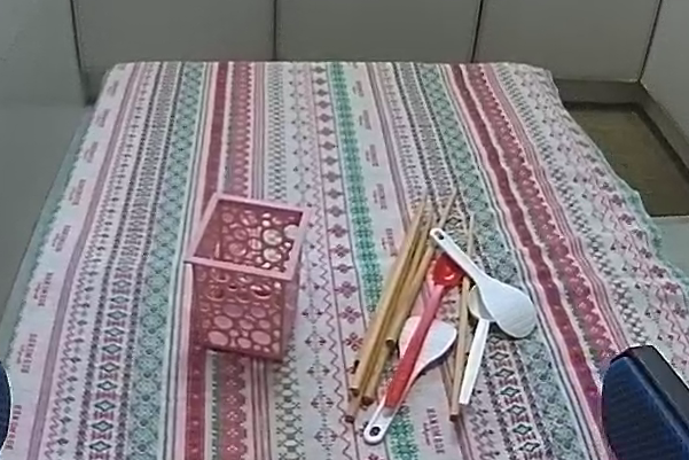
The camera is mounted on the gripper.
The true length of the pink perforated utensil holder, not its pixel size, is 12 centimeters.
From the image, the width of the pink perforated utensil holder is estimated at 8 centimeters.
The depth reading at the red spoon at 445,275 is 62 centimeters.
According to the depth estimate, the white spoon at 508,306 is 58 centimeters from the camera.
